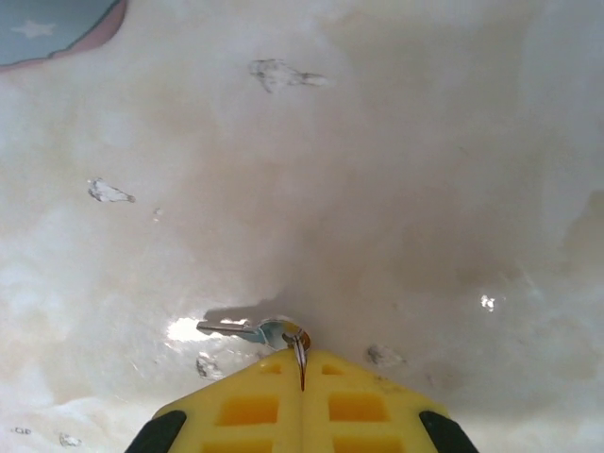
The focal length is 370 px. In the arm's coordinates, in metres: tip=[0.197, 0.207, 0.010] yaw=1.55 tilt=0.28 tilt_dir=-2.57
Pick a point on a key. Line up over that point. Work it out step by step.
Key: at (236, 328)
Spot straight below the gripper: (307, 361)
Gap right in the image ~ -0.019 m
Gap up in the image ~ 0.008 m
Image right, in the arm's axes = (cos(yaw), sin(yaw)) = (cos(1.55), sin(1.55)) = (0.021, 1.000)
Image up, in the arm's axes = (-sin(yaw), cos(yaw)) = (-1.000, 0.021)
Move = gap right * image right + gap up * image up = -0.019 * (0.021, 1.000) + 0.008 * (-1.000, 0.021) = (-0.008, -0.019) m
Target = tip + move = (0.197, 0.207) + (-0.008, -0.019) = (0.189, 0.188) m
Distance to move = sqrt((-0.008)**2 + (-0.019)**2) = 0.021 m
Lined up before moving (within 0.02 m)? 0.021 >= 0.02, so no
